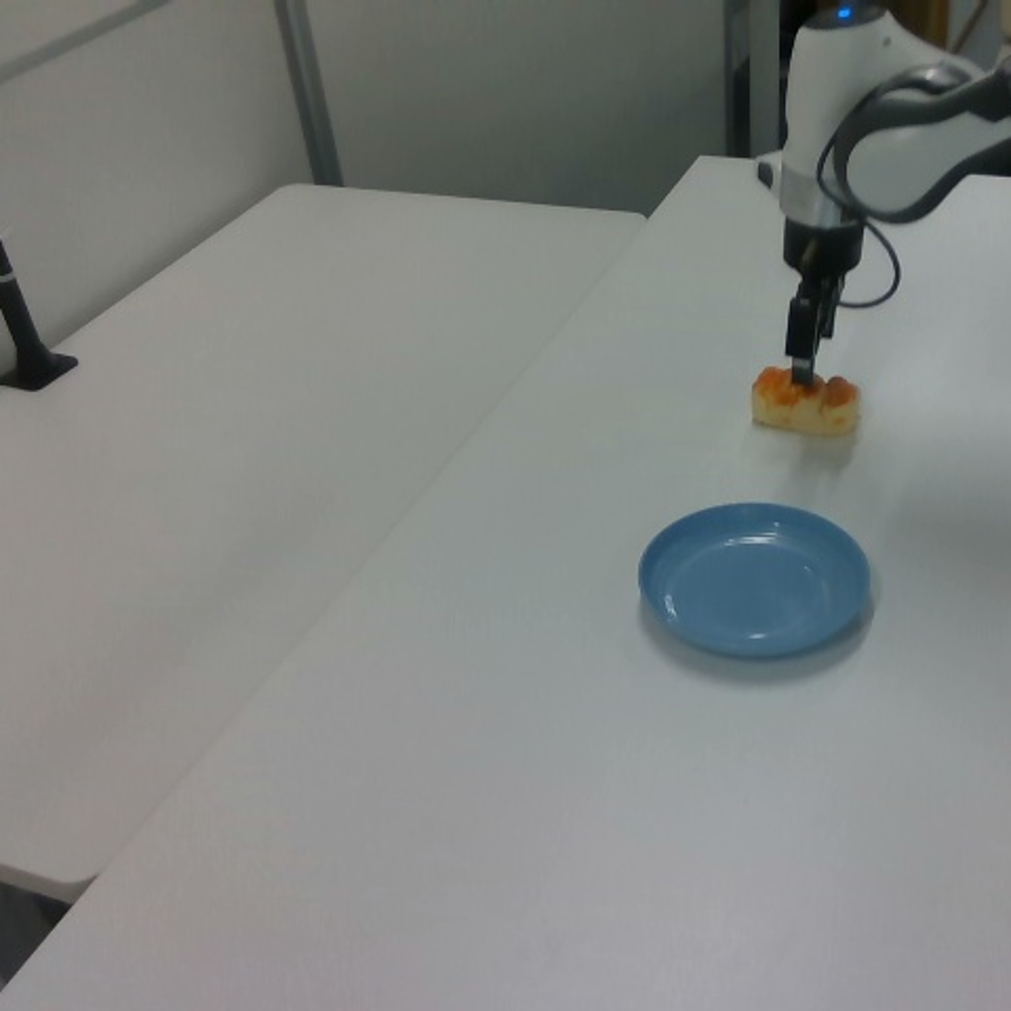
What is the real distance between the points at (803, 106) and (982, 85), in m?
0.186
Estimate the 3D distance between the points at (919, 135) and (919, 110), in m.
0.019
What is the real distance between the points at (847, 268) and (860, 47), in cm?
21.0
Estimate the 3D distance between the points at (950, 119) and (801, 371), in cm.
32.7
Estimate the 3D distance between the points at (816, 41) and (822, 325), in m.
0.269
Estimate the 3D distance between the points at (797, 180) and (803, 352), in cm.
16.2
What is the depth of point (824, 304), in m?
1.229
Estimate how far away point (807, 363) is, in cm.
123.9
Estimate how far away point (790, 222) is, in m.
1.193
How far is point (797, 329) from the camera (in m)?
1.203
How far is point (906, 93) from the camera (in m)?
1.016
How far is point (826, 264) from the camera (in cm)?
119.0
